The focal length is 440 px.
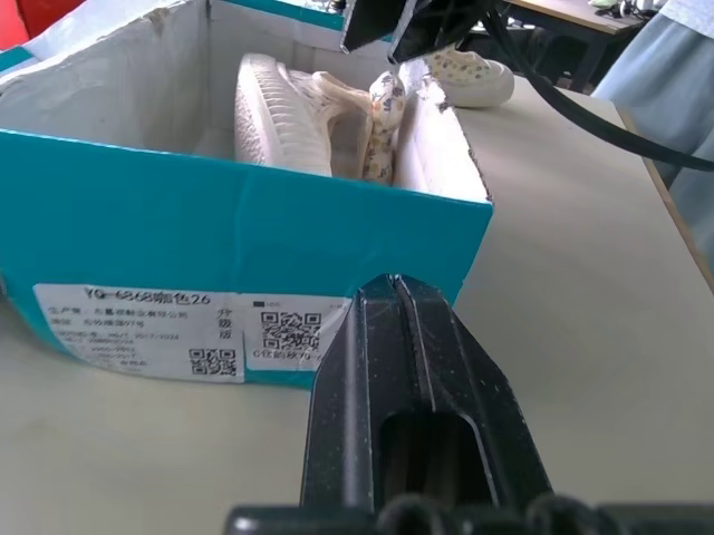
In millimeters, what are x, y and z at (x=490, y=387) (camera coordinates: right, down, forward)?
(19, 17, 63)

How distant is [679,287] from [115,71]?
327mm

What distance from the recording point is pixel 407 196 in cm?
10.1

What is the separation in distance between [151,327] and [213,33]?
0.19 meters

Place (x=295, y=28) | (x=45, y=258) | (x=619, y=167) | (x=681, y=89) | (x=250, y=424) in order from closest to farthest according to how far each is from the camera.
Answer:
(x=45, y=258) < (x=250, y=424) < (x=295, y=28) < (x=619, y=167) < (x=681, y=89)

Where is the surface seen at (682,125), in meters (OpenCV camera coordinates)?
(0.466, -0.206, 0.619)

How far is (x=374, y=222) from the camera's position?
0.344ft

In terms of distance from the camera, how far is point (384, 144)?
218 millimetres

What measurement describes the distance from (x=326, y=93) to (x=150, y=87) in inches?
3.11

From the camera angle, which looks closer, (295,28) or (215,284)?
(215,284)

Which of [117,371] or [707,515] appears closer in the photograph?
[707,515]

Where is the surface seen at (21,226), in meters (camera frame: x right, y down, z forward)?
(-0.084, -0.011, 0.109)

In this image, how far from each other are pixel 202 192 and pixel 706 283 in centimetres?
32.4

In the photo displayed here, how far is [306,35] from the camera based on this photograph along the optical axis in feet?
0.82

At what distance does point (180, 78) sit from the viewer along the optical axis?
0.741ft

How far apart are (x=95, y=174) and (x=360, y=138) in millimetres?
144

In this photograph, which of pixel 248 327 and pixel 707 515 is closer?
pixel 707 515

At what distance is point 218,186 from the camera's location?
99 millimetres

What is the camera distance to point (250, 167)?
97 millimetres

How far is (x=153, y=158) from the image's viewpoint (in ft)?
0.31

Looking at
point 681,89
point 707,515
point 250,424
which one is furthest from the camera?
point 681,89

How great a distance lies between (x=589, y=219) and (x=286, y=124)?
25.3 cm

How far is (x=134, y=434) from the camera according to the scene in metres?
0.14
